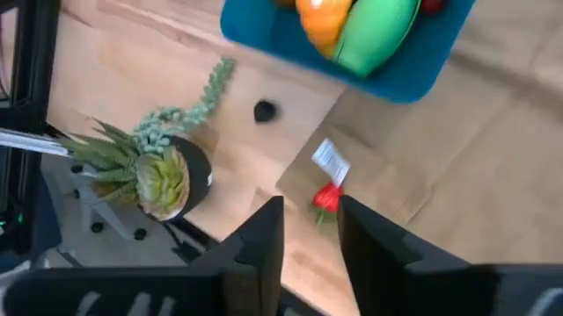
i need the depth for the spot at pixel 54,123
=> 19.2in
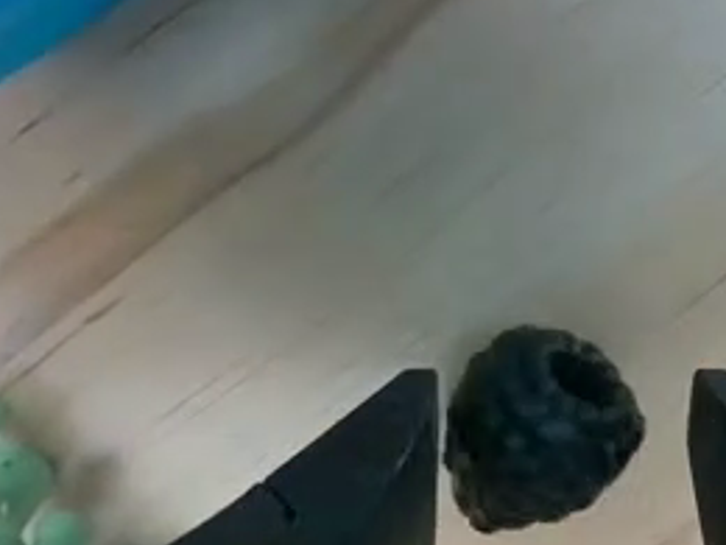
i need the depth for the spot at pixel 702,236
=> 4.5in
